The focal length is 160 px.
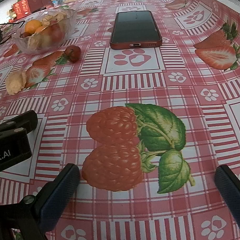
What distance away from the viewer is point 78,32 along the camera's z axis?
0.27 m

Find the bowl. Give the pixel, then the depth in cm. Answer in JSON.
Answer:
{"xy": [45, 29], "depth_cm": 19.7}

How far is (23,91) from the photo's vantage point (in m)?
0.18

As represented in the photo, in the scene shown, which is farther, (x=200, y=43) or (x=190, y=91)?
(x=200, y=43)

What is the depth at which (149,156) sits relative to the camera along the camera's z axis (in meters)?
0.12

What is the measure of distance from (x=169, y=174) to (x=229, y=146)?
0.186ft

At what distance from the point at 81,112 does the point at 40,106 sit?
0.05 metres

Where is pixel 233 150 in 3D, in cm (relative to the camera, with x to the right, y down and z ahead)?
(9.1, 2.5, 10.6)

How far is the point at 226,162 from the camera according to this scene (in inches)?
4.04

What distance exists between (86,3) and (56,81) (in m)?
0.41

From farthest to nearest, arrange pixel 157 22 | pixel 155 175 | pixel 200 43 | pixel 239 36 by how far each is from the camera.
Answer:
pixel 157 22
pixel 200 43
pixel 239 36
pixel 155 175

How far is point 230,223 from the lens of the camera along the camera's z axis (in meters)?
0.08

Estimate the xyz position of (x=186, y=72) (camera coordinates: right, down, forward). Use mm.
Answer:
(74, -55, 168)

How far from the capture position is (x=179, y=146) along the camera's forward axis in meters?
0.12

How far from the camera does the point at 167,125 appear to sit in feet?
0.43

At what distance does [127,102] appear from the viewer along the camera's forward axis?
0.497ft

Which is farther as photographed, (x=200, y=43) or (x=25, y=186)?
(x=200, y=43)

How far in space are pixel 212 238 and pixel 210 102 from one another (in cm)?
12.1
